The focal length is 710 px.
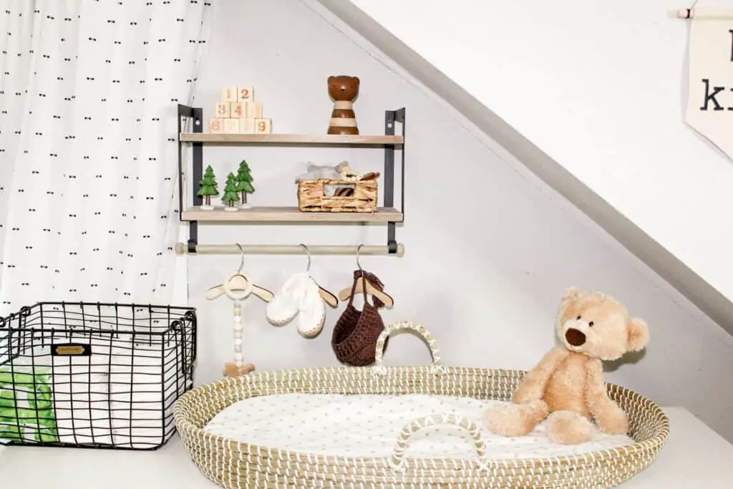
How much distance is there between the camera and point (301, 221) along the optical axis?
1983 mm

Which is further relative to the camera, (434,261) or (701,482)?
(434,261)

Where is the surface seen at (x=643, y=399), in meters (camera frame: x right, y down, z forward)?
(0.66, 0.37, 1.70)

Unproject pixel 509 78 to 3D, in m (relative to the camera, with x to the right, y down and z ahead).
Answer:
(0.29, -0.34, 1.47)

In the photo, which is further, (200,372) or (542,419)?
(200,372)

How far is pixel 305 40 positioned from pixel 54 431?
1175 millimetres

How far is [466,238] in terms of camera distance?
6.68 feet

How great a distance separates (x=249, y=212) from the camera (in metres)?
1.77

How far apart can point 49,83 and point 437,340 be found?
4.15ft

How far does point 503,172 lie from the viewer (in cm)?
202

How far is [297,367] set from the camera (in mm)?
2061

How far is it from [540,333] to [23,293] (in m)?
1.44

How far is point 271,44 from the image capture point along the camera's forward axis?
6.44 ft

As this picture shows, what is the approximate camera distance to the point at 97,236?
6.22 feet

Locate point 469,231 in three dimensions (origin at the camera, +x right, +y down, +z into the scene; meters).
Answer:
(0.29, -0.04, 2.03)

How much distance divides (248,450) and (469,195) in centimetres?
100

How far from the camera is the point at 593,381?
5.47 ft

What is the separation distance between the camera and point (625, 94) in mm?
1448

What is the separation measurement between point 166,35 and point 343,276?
2.63 ft

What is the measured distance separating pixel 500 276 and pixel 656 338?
19.6 inches

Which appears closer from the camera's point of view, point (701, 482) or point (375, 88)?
point (701, 482)
